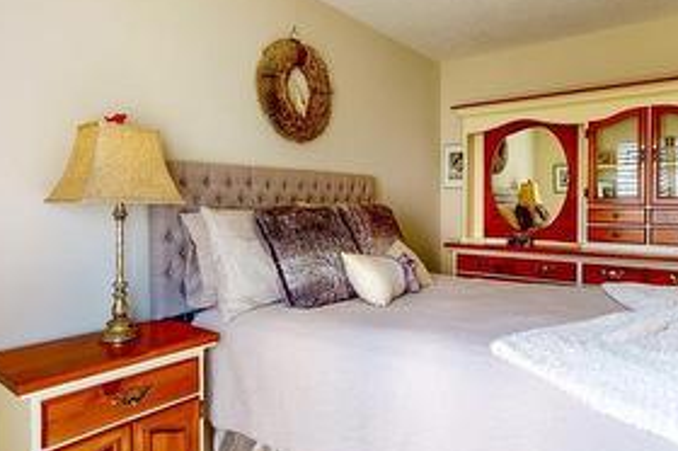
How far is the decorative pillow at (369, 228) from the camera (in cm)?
242.4
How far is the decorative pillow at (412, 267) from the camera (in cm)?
239.6
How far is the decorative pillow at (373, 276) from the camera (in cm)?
197.5
